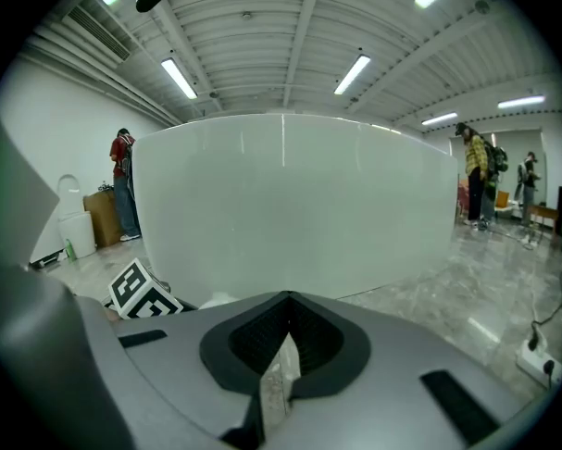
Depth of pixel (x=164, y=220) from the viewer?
325 millimetres
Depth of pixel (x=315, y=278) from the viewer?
405 millimetres
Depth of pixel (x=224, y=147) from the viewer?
295 millimetres
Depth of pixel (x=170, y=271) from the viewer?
362 millimetres
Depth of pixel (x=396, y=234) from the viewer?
396 millimetres
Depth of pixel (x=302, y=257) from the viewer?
384 millimetres
